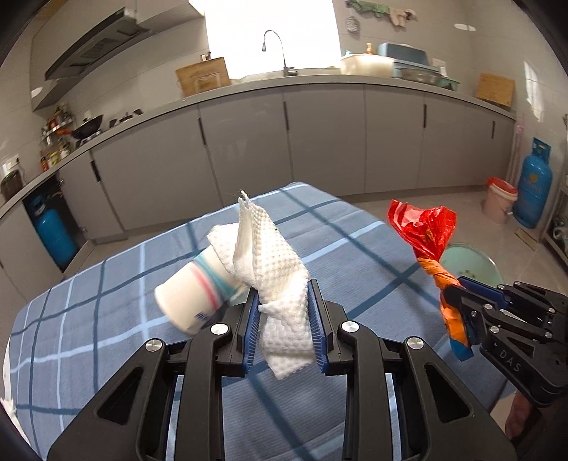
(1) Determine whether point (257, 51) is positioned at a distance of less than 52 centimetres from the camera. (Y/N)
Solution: N
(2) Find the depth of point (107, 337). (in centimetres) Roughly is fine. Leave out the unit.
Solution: 21
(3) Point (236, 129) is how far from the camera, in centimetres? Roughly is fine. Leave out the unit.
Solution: 101
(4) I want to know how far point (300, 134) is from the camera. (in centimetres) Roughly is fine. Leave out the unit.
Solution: 105
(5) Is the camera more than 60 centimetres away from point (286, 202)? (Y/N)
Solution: N
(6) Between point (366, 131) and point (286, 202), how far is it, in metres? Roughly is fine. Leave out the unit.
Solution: 0.90
